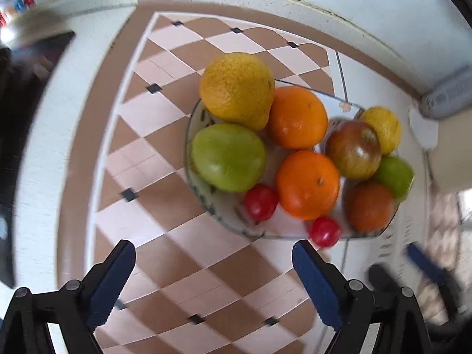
Q: In the camera's view, which way would the red-green apple need to slide to line up with the green pear: left or right?
A: Left
Q: If the small lemon at (382, 129) is the target, which direction of camera turn would correct the aim, right or left?
A: Right
Q: If the image were flipped top to bottom before planning, on which side, left or right, would the red-green apple appear?
A: Right
Q: If pixels are streamed from the bottom row upward, does the large yellow lemon at (237, 90) arrive after the red-green apple?
A: Yes
Q: Scanning the photo from right to left, which object comes up first: the green pear or the small lemon at (382, 129)?
A: The small lemon
